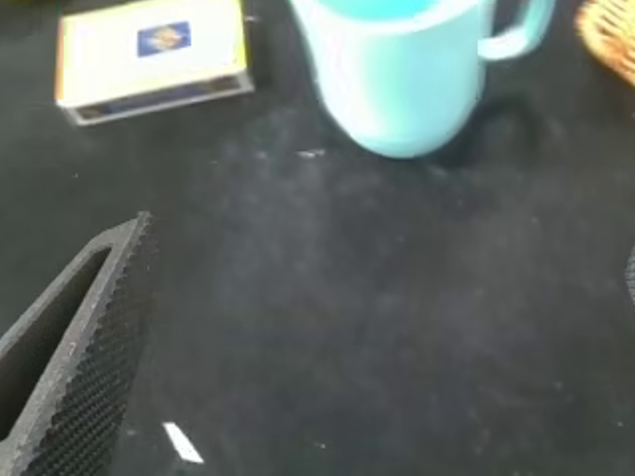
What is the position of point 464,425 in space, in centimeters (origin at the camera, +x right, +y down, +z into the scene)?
(6.0, 7.6, 25.6)

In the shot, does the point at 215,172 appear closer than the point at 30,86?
Yes

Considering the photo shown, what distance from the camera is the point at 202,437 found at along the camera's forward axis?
272mm

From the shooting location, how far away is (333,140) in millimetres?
327

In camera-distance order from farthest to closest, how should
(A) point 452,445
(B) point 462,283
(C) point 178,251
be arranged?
(C) point 178,251 → (B) point 462,283 → (A) point 452,445

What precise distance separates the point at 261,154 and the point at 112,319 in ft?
0.776

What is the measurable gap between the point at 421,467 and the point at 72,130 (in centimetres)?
25.1

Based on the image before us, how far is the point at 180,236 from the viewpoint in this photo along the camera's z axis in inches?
12.47

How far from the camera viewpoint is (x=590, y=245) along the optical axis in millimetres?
280

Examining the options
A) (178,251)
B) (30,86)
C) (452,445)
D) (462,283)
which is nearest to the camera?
(452,445)

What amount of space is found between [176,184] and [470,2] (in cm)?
16.8

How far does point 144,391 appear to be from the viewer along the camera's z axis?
285 millimetres

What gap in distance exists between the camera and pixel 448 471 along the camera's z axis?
24.9 centimetres

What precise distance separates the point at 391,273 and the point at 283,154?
85 millimetres

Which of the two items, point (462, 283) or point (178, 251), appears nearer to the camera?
point (462, 283)

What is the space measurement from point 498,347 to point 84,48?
26.6 cm

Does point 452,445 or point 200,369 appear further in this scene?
point 200,369

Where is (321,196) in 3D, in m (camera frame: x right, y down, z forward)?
(0.002, -0.020, 0.314)

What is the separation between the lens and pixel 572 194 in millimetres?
293

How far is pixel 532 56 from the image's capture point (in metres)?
0.330

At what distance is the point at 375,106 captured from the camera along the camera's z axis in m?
0.275

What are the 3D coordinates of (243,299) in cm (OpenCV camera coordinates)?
(-3.3, 2.8, 29.6)

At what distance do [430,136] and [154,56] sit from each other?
0.154 meters
